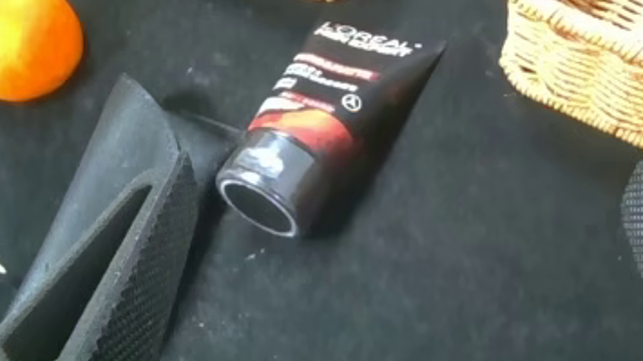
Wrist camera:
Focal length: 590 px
the black tube at (316, 122), width
Answer:
6.3 cm
what depth is the black tube at (316, 122) at
Answer:
27.0 cm
